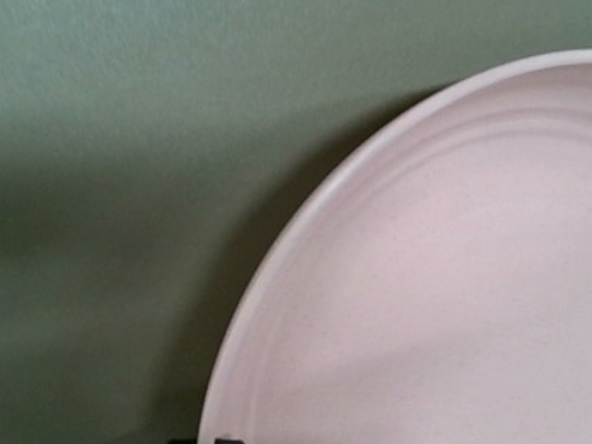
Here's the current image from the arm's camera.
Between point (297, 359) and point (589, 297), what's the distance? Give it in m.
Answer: 0.088
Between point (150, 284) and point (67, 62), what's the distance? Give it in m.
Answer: 0.054
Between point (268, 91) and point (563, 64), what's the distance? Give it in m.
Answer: 0.071
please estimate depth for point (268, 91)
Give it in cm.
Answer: 15.6
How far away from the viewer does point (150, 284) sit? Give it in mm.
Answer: 154
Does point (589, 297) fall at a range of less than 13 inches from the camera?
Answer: yes
